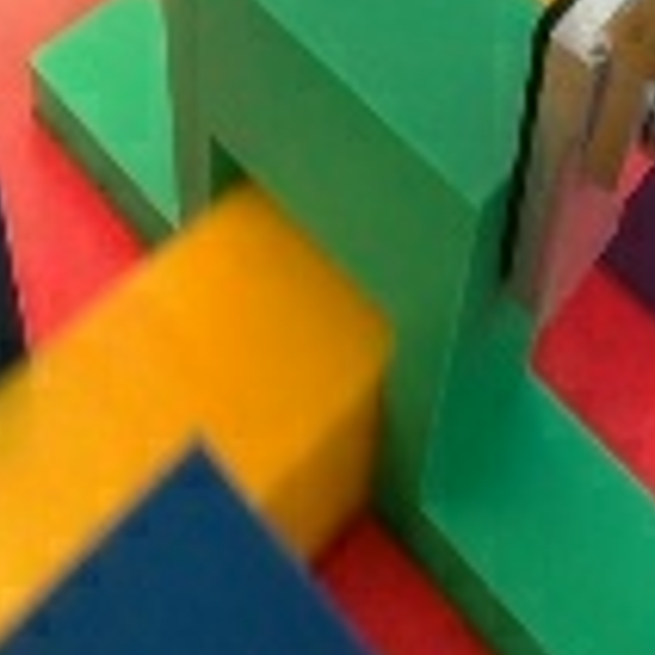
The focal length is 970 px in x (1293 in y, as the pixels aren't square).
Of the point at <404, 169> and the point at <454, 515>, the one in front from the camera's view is the point at <404, 169>.
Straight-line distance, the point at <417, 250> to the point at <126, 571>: 48 millimeters.
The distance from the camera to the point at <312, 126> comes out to 131 millimeters.
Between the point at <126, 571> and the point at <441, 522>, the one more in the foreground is the point at <126, 571>.
